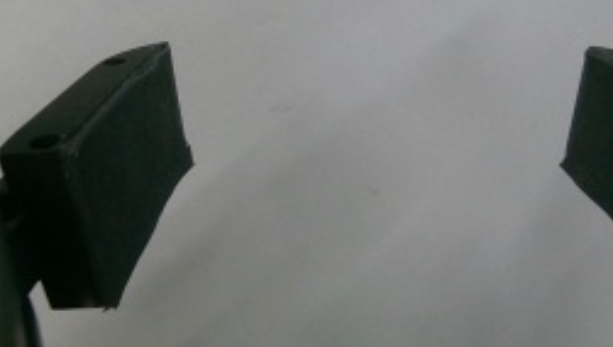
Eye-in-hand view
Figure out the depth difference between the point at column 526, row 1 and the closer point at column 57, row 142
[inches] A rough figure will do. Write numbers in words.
Three inches.
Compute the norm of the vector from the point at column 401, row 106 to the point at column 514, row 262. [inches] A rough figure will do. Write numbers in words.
Two inches.
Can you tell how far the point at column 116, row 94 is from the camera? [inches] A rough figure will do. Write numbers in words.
Three inches.
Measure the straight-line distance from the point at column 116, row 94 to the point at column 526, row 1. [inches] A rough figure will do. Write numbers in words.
Five inches.
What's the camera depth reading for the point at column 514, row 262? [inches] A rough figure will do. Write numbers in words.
Five inches.
